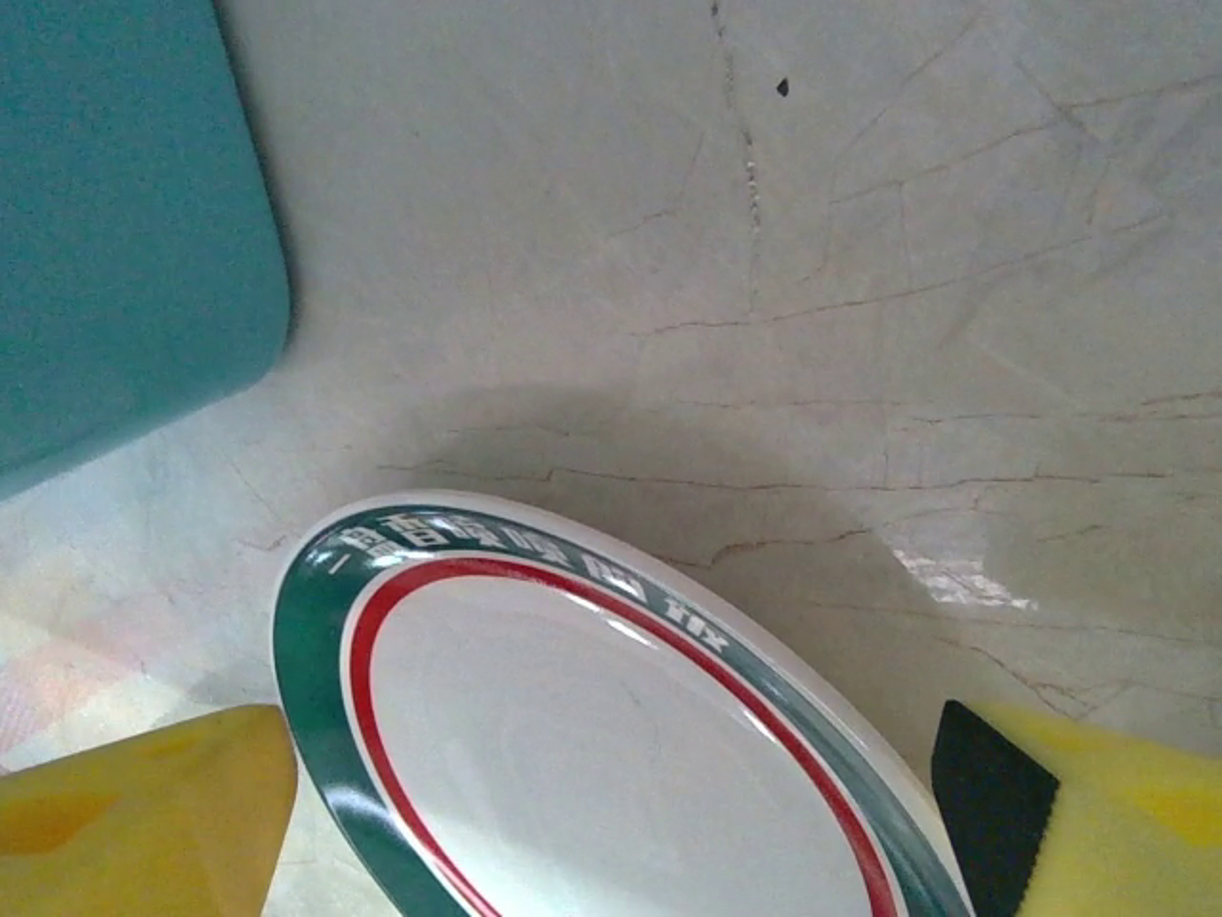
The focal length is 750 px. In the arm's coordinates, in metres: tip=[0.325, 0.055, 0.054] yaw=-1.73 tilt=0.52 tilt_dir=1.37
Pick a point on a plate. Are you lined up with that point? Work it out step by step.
Plate: pixel (541, 726)
Going straight down, the gripper lands at: (703, 623)
Offset right in the picture ≈ -0.042 m
Offset up in the picture ≈ -0.052 m
Picture right, in the arm's axes = (cos(yaw), sin(yaw)) = (cos(-1.73), sin(-1.73)) = (-0.159, -0.987)
Picture up, in the arm's axes = (-sin(yaw), cos(yaw)) = (0.987, -0.159)
Move = offset right · picture right + offset up · picture up = -0.042 · (-0.159, -0.987) + (-0.052) · (0.987, -0.159) = (-0.045, 0.050) m
Goal = tip + move = (0.325, 0.055) + (-0.045, 0.050) = (0.280, 0.105) m
Length of the move = √((-0.045)² + 0.050²) = 0.067 m
Lined up (within 0.02 m)? 0.067 ≥ 0.02, so no
